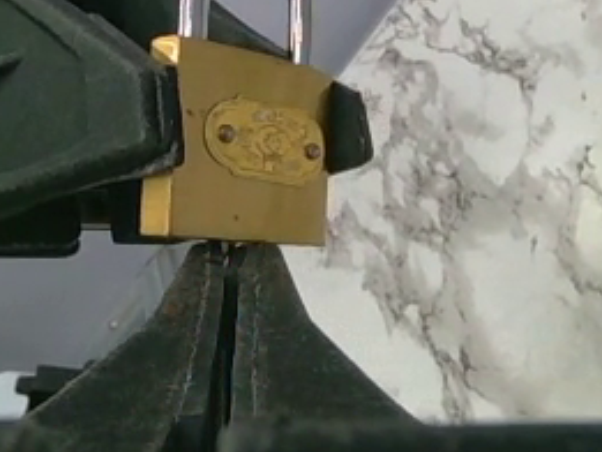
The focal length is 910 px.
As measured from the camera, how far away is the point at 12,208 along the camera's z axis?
0.504 ft

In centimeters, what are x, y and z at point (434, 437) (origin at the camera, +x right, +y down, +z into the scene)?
(0.5, 0.8, 3.4)

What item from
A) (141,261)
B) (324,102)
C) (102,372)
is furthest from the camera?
(141,261)

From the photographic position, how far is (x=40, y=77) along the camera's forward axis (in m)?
0.146

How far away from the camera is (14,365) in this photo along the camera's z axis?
82.2 centimetres

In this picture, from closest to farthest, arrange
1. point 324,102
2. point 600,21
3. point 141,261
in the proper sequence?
point 324,102, point 600,21, point 141,261

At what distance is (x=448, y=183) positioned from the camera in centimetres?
53.1

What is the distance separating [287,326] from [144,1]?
118 millimetres

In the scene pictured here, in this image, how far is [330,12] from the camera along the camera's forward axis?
70.8 centimetres

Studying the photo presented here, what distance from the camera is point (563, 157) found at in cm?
46.7

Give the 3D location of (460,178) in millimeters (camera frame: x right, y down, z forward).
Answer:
(91, -28, 523)

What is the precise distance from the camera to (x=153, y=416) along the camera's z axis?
7.9cm

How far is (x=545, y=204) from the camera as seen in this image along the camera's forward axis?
0.465 m

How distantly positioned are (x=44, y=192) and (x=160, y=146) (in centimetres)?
2.8

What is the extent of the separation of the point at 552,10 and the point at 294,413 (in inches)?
19.01

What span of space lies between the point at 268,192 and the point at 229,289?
3.0cm

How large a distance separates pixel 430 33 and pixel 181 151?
0.501m

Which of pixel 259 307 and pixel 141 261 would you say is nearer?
pixel 259 307

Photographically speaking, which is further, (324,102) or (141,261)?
(141,261)

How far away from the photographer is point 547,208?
46.2 cm

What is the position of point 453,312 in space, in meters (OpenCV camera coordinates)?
(0.080, 0.045, 0.486)

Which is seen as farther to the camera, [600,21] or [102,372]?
[600,21]

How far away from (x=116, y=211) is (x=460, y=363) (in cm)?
29.7
